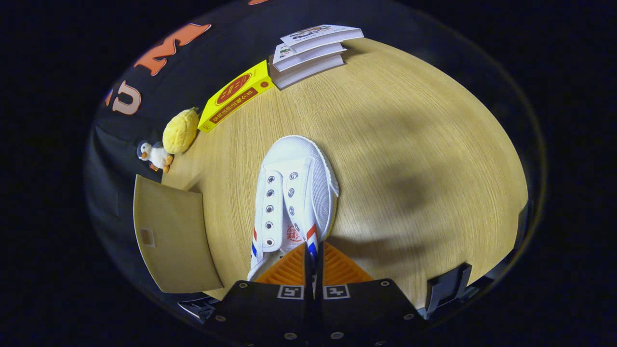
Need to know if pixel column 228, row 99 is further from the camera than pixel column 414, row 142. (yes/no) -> Yes.
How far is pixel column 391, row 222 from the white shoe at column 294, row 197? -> 4.1 inches.
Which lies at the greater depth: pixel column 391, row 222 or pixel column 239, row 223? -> Pixel column 239, row 223.
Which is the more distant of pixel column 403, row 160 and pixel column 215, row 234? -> Pixel column 215, row 234.
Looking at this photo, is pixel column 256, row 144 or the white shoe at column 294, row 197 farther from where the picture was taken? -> Pixel column 256, row 144.
